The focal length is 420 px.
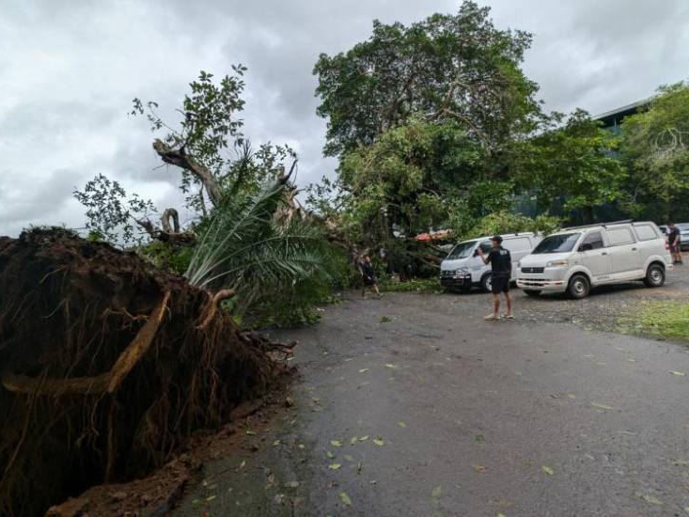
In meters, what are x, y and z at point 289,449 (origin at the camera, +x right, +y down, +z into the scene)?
(-0.52, 1.77, 3.90)

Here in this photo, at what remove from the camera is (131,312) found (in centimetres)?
368

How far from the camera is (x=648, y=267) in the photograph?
1173 centimetres

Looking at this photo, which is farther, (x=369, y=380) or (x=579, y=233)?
(x=579, y=233)

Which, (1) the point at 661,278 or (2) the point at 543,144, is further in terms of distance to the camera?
(2) the point at 543,144

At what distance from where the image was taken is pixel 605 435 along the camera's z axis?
368cm

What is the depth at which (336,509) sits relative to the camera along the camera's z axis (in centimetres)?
289

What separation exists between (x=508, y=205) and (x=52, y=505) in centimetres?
1673

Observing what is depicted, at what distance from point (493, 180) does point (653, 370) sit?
44.5ft

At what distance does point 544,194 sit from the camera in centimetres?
2224

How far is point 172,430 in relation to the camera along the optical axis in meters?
4.14

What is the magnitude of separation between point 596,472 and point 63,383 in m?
4.12

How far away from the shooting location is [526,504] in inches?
110

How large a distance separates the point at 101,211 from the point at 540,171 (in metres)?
17.9

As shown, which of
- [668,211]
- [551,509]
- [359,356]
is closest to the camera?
[551,509]

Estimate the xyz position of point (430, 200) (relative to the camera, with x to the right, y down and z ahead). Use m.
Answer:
(3.27, -2.20, 16.17)

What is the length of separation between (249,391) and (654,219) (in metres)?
32.1

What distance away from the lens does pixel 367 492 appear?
305 centimetres

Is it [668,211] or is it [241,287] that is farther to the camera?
[668,211]

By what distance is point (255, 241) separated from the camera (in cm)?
722

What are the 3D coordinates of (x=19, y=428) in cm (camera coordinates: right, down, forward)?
(-271, 141, 342)

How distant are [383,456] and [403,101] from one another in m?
19.7

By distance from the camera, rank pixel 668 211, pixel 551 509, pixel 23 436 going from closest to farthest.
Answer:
pixel 551 509 → pixel 23 436 → pixel 668 211
